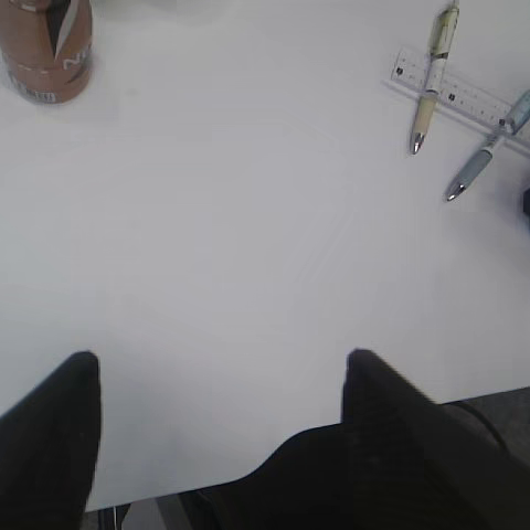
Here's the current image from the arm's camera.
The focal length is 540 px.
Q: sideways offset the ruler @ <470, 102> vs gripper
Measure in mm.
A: Right: 219 mm.
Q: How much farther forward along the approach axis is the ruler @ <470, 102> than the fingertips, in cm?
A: 39.0 cm.
